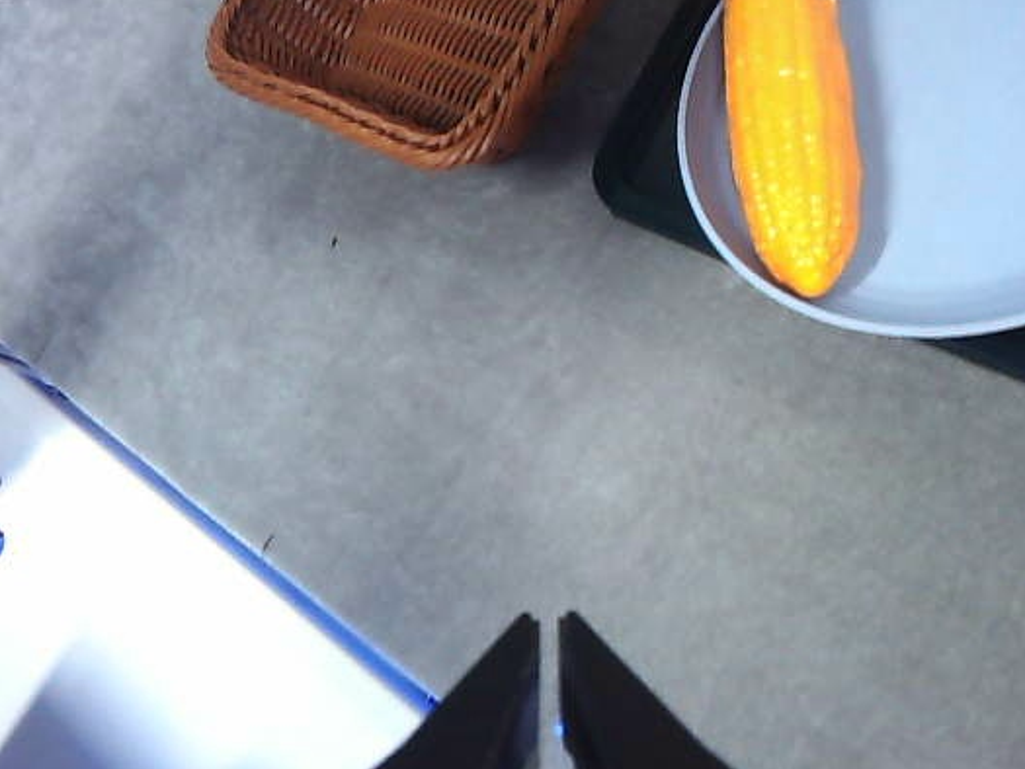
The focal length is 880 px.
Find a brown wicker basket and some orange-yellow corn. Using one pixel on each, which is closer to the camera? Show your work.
Brown wicker basket: pixel (426, 59), depth ~ 44.9 cm
Orange-yellow corn: pixel (787, 73), depth ~ 32.5 cm
Compare the depths: 32.5 < 44.9
Closer to the camera: orange-yellow corn
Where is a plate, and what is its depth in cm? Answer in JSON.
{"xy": [1004, 77], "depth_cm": 33.6}
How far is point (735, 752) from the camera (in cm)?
31.5
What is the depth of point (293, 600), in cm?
40.9
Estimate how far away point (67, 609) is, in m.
0.462
